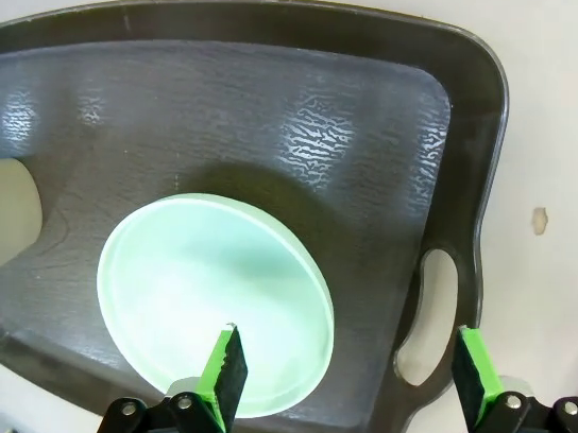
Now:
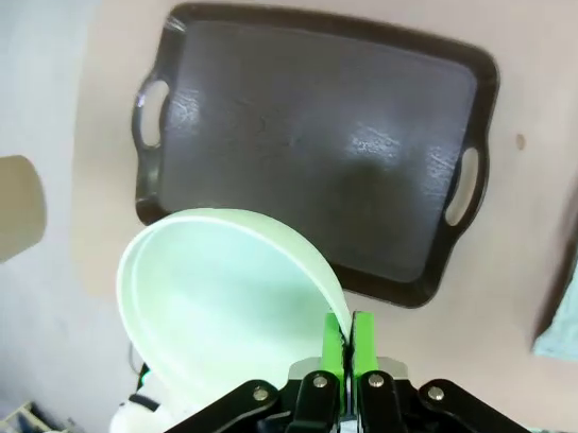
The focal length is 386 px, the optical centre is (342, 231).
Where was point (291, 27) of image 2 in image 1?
[75, 38]
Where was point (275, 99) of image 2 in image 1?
[72, 178]
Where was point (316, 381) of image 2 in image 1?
on the gripper
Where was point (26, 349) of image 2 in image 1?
out of view
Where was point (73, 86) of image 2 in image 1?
out of view
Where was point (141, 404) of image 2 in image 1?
out of view
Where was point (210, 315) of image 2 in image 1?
out of view
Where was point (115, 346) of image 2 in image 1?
hidden
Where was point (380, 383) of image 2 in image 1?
on the gripper
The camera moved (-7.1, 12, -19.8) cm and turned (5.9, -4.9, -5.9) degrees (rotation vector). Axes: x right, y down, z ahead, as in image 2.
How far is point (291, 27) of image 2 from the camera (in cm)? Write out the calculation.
Match in image 1: (75, 38)
Lens distortion: too large to triangulate
Depth by eye ~ 38.4 cm
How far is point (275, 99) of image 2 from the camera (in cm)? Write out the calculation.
Match in image 1: (72, 178)
Lens distortion: too large to triangulate
Depth by eye ~ 40.9 cm
